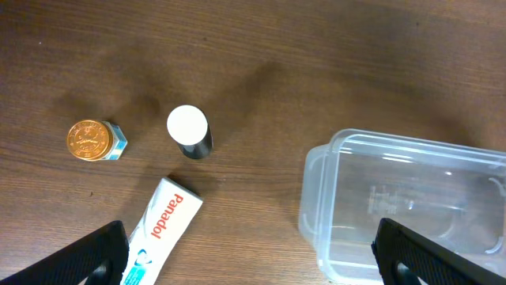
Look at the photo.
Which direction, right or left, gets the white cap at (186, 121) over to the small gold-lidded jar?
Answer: left
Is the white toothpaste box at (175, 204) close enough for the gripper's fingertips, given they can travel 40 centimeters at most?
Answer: yes
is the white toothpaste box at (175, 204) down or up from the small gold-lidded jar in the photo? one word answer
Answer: down
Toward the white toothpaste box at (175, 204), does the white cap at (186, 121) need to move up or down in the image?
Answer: down
